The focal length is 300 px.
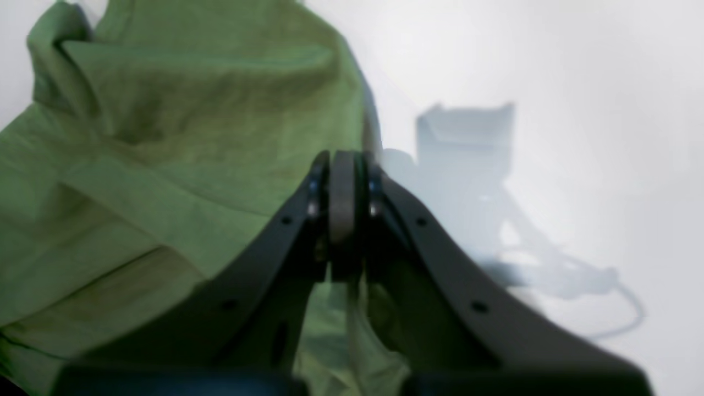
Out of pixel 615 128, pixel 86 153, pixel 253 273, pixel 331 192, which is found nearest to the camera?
pixel 253 273

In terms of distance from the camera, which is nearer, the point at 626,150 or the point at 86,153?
the point at 626,150

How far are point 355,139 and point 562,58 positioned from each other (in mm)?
90

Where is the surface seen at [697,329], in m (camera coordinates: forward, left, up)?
(0.142, -0.167, -0.064)

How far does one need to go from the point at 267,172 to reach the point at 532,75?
12.8 cm

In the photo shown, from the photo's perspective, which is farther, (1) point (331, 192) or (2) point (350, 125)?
(2) point (350, 125)

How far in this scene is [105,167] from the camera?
0.17m

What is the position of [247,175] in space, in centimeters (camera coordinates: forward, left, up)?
(15.8, 5.5, 1.2)

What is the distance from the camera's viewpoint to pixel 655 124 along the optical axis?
0.12 metres

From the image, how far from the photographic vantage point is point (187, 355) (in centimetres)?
4.6

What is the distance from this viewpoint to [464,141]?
140 millimetres

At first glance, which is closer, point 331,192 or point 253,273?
point 253,273

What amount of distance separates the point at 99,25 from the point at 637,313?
0.31 m

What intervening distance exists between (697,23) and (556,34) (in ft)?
0.15

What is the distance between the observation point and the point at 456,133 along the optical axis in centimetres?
13.9

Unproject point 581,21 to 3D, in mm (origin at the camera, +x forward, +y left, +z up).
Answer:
(114, -88, 68)

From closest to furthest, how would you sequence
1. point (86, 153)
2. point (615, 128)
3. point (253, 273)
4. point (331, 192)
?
1. point (253, 273)
2. point (331, 192)
3. point (615, 128)
4. point (86, 153)

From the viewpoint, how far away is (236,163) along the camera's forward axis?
158mm

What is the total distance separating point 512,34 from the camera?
0.12 metres

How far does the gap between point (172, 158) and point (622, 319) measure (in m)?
0.25

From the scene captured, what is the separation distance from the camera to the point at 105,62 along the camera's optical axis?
0.15 metres

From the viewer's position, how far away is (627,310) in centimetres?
14.7

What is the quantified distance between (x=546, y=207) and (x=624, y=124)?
0.04 metres
